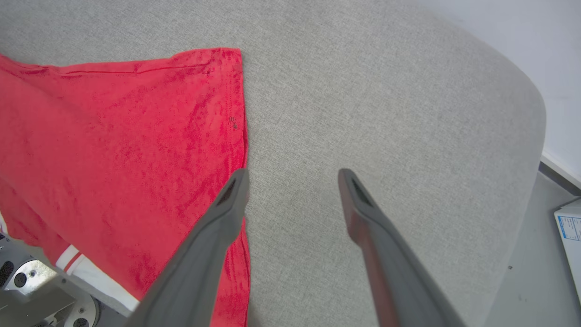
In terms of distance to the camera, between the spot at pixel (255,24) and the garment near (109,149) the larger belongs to the spot at pixel (255,24).
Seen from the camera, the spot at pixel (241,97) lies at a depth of 237 mm.
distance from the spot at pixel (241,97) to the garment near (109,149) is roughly 141 mm
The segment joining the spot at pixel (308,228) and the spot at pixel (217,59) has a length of 202 mm.
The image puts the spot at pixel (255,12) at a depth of 259 mm.
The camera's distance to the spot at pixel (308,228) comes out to 236 mm.
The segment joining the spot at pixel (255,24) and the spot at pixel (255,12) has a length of 17 mm.
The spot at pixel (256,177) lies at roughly 235 mm from the camera.
